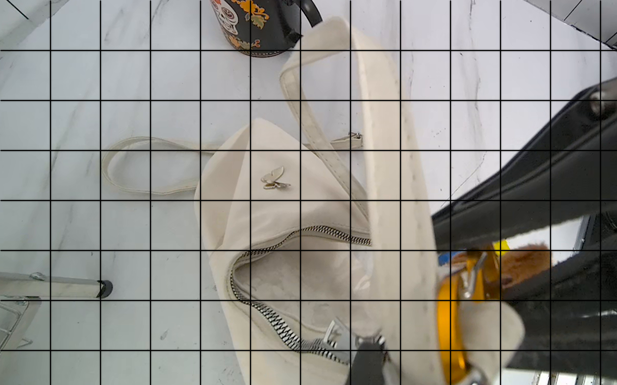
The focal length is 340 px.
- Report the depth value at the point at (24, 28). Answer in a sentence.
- The distance from the camera to the point at (24, 28) is 46.8 cm.
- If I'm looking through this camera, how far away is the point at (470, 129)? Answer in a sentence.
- Along the camera's viewing axis, the point at (470, 129) is 41.2 cm out.
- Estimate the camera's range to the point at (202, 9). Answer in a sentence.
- The camera's distance to the point at (202, 9) comes out to 46.9 cm.
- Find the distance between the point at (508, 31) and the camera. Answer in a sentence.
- The z-distance from the camera to the point at (508, 31) is 44.5 cm.
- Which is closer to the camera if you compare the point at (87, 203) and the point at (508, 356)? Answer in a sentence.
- From the camera's viewpoint, the closer of the point at (87, 203) and the point at (508, 356) is the point at (508, 356).
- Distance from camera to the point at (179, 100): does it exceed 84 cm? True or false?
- false
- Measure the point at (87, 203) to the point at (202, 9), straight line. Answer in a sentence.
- The estimated distance from the point at (202, 9) to the point at (87, 203) is 25.3 cm.
